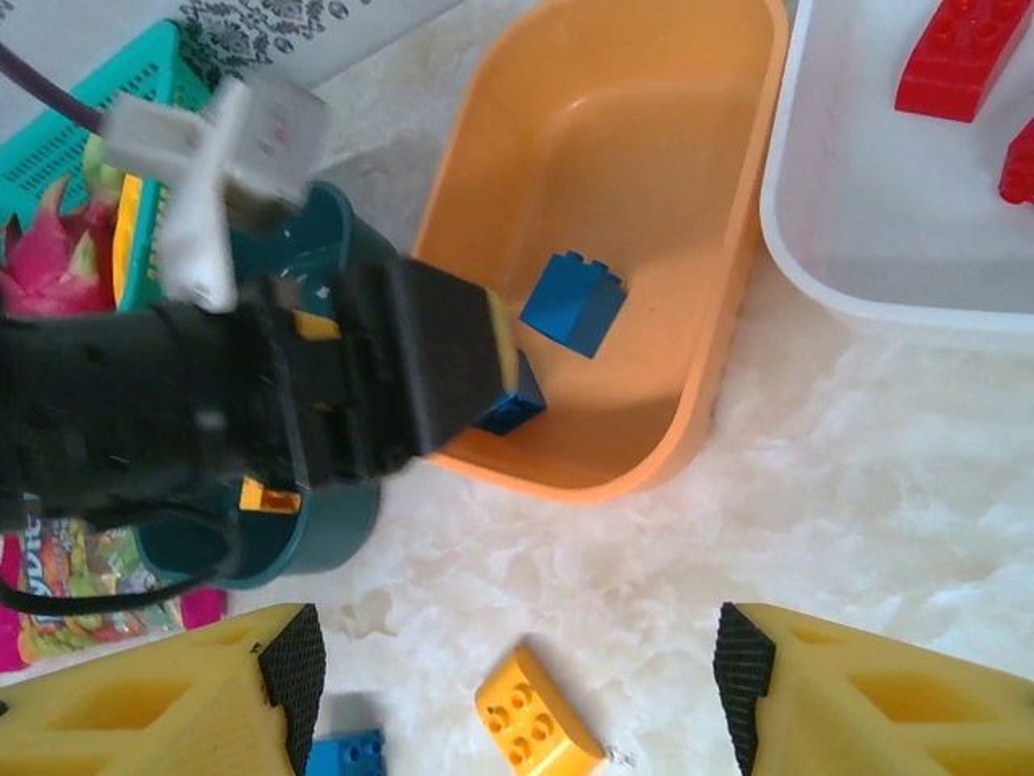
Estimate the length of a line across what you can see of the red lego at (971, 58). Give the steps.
True size ≈ 3.5 cm
Opposite edges: (924, 30), (999, 75)
Apparent size = √((999 − 924)² + (75 − 30)²) = 87 px
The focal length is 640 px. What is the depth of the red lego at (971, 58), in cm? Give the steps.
Depth = focal length × true size / apparent size = 640 × 3.5 / 87 = 25.7 cm
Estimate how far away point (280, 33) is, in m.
0.489
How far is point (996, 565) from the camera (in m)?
0.228
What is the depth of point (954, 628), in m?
0.230
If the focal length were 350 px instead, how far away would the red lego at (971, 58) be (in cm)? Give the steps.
Depth = focal length × true size / apparent size = 350 × 3.5 / 87 = 14.1 cm
